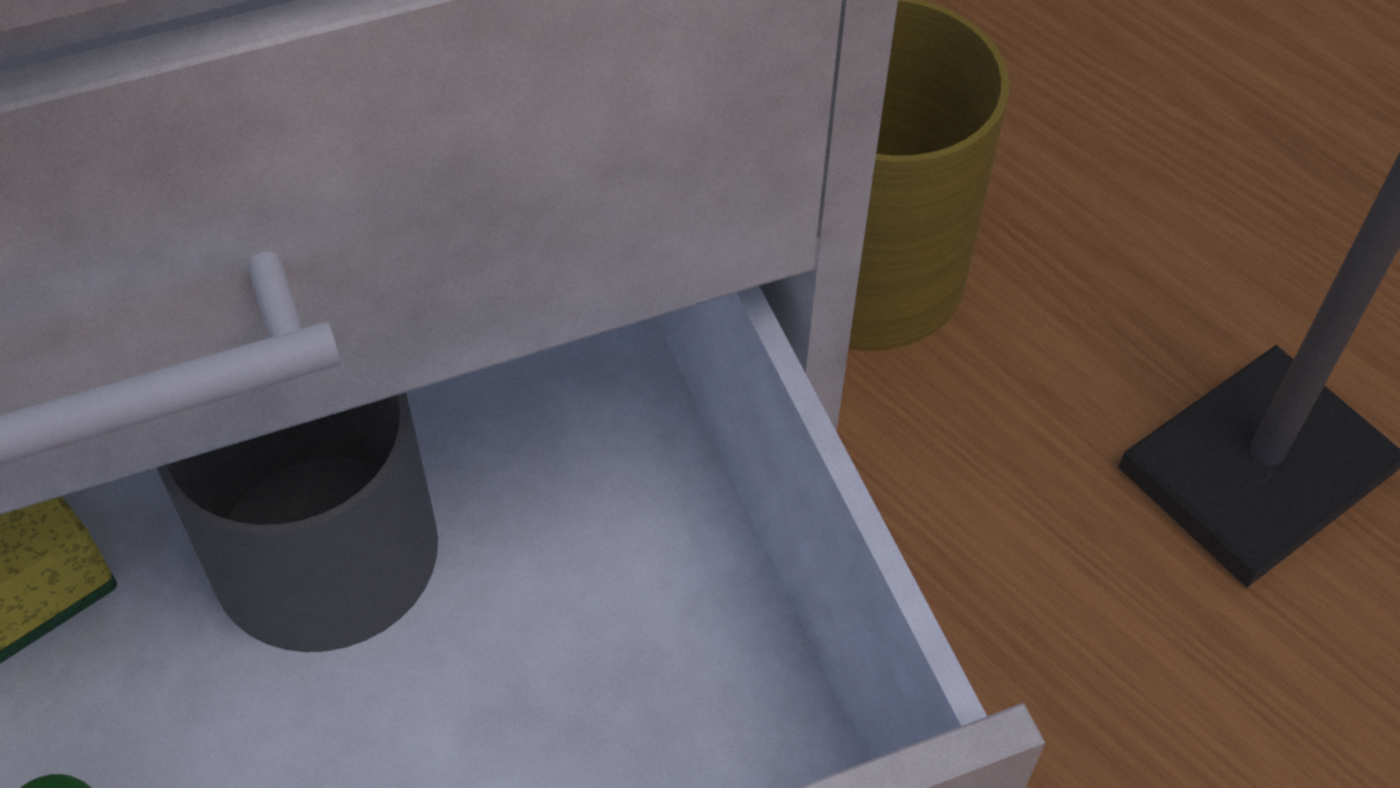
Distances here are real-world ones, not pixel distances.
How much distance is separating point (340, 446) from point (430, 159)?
0.807 ft

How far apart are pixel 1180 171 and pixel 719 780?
1.197 ft

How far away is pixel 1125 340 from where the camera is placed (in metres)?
0.694

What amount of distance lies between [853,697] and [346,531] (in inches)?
6.94

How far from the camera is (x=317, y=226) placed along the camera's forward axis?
1.322ft

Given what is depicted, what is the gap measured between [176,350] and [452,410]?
0.232 m

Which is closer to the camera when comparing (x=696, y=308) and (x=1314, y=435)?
(x=696, y=308)

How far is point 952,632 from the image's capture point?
61.4 centimetres

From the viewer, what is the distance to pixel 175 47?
353 mm

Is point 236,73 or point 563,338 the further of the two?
point 563,338

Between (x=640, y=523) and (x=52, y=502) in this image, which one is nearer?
(x=52, y=502)

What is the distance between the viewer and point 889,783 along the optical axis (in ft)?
1.382

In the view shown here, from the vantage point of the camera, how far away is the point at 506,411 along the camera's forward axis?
647mm

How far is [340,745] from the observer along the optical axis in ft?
1.858

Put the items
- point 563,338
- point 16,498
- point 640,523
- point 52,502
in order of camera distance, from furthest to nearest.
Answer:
point 640,523, point 52,502, point 563,338, point 16,498

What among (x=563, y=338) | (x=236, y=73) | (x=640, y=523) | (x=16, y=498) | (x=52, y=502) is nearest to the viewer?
(x=236, y=73)

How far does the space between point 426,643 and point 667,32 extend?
0.901ft

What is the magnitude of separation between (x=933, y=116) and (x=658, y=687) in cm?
26.5

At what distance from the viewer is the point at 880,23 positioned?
1.441ft

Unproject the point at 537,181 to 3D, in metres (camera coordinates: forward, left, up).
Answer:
(0.420, 0.041, 0.054)

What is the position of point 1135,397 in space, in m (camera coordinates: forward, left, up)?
(0.677, -0.177, -0.001)

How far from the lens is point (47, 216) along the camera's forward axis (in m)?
0.369

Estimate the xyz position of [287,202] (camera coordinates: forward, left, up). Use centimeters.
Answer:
(39.3, 9.7, 4.5)
